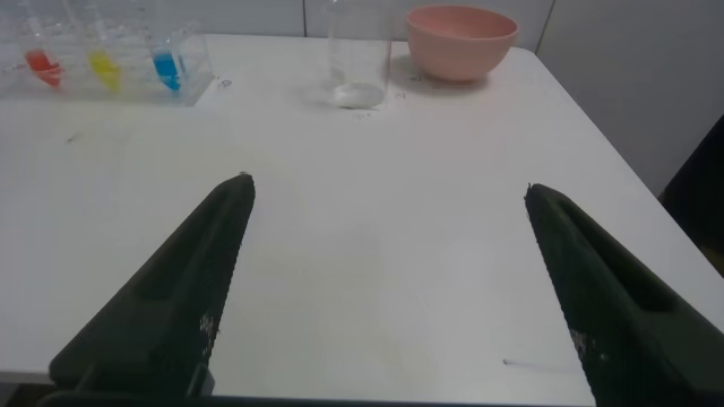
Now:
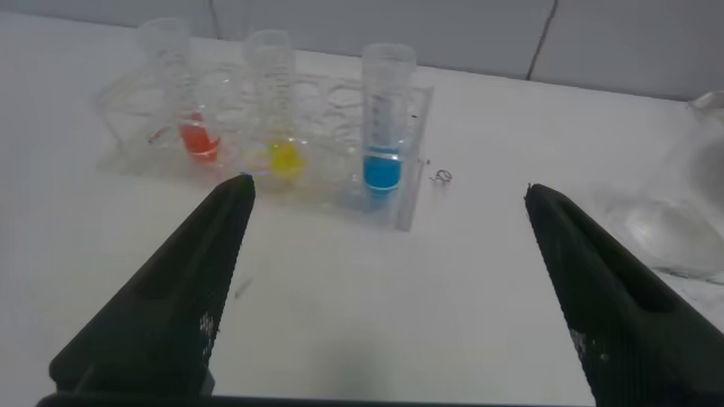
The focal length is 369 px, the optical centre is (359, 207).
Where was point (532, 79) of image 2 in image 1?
[307, 36]
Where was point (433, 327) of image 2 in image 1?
[193, 138]
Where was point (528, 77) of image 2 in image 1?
[305, 34]
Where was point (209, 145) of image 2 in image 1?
[50, 66]
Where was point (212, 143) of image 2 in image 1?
[52, 64]
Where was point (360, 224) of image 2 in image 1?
[161, 105]
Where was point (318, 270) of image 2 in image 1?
[127, 125]
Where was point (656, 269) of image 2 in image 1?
[338, 107]
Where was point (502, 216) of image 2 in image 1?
[256, 95]
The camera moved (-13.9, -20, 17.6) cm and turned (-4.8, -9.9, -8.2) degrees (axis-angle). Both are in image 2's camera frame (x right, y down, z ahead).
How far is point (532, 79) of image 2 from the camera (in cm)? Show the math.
In image 1: (307, 36)
Lens distortion: small
Without the rotation = (307, 36) rotated by (4.8, 9.9, 8.2) degrees = (398, -4)
Shift in x = 398 - 532 = -134 px
Pixels from centre = 398 - 359 = 39 px
Depth = (focal length × move right - pixels from centre × move ahead) / shift = (369 × (-13.9) - 39 × 17.6) / (-134) = (-5129.1 - 686.4) / (-134) = -5815.5 / (-134) = 43.4 cm
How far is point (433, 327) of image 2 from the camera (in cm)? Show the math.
In image 1: (193, 138)
Lens distortion: small
Without the rotation = (193, 138) rotated by (4.8, 9.9, 8.2) degrees = (275, 93)
Shift in y = 93 - 327 = -234 px
Pixels from centre = 93 - 207 = -114 px
Depth = (focal length × move down - pixels from centre × move ahead) / shift = (369 × (-20) - (-114) × 17.6) / (-234) = (-7380 - (-2006.4)) / (-234) = -5373.6 / (-234) = 23.0 cm
